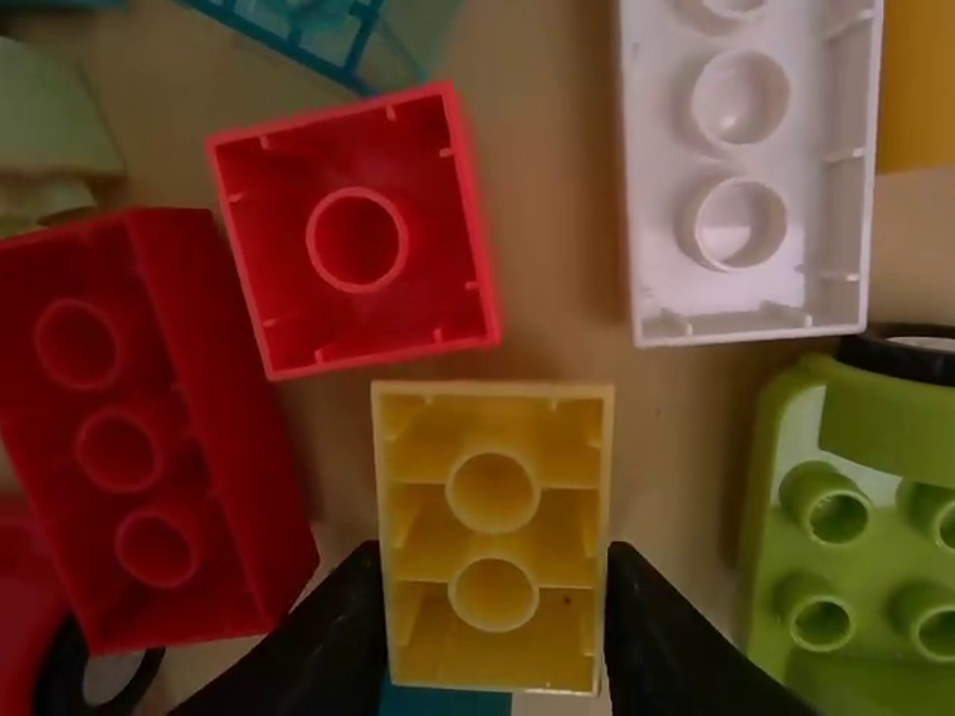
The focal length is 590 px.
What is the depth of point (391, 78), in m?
0.089
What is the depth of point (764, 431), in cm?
8.6
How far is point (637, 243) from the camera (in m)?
0.082
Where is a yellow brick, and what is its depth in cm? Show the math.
Location: (493, 537)
Edges: (380, 532), (606, 540)
Size in the image = √((606 − 380)² + (540 − 532)²) = 226 px
True size ≈ 3.2 cm
Distance = focal length × true size ÷ size in the image = 590 × 3.2 ÷ 226 = 8.4 cm
